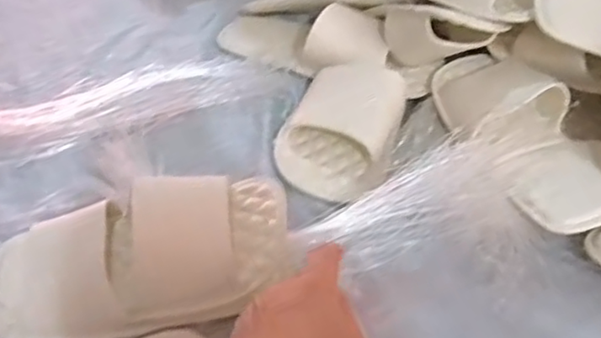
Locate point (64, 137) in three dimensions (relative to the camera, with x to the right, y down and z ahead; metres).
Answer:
(-0.241, -0.033, 0.629)

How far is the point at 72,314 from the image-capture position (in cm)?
46.5

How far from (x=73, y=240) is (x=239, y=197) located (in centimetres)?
13.2

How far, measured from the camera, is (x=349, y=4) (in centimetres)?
69.7

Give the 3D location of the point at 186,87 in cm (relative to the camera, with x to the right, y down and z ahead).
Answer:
(-12.5, -9.1, 67.6)

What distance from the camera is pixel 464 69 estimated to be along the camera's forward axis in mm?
644

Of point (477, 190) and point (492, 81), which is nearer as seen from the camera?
point (477, 190)

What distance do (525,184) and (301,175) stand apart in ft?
0.65

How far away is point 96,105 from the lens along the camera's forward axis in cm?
66.3

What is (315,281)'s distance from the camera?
35.7cm

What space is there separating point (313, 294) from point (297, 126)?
0.29 meters

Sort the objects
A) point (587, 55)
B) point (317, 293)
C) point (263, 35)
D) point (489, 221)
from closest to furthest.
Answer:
point (317, 293)
point (489, 221)
point (587, 55)
point (263, 35)

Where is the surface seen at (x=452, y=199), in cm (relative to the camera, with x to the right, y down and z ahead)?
(12.3, 2.4, 51.6)

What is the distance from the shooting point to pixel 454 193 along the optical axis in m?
0.52

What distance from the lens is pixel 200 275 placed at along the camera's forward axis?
46.4 centimetres

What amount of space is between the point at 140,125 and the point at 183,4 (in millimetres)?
270

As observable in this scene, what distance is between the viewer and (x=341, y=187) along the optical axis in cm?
57.9

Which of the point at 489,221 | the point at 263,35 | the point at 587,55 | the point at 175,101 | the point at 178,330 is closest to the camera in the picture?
the point at 178,330

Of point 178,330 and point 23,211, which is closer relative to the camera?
point 178,330

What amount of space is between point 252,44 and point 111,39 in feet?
0.59

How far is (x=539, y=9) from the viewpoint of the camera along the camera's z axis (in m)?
0.56

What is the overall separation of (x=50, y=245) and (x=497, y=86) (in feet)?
1.43
